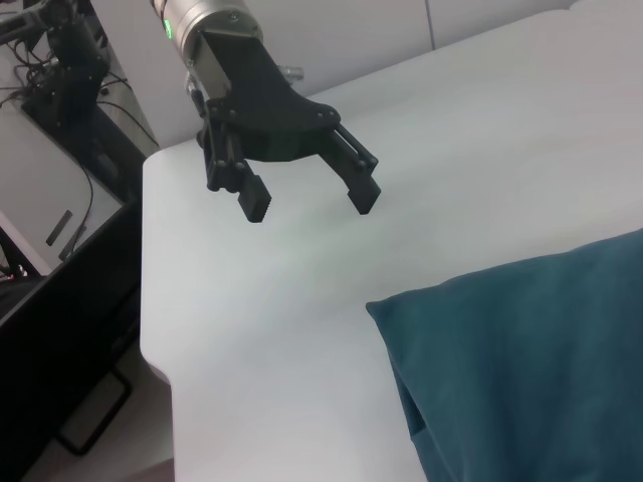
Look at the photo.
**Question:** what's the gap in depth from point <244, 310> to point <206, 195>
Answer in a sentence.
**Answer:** Point <206, 195> sits deeper in the scene than point <244, 310>, by 0.182m.

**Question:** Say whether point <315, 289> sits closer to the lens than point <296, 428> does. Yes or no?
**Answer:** no

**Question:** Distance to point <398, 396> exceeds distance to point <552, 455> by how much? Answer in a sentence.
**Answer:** With point <552, 455> set to zero depth, point <398, 396> sits at 0.066m.

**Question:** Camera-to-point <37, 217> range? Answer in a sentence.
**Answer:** Looking through the camera, point <37, 217> is about 1.739m away.

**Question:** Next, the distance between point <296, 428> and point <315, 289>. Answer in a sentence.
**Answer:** The direct distance between point <296, 428> and point <315, 289> works out to 0.132m.

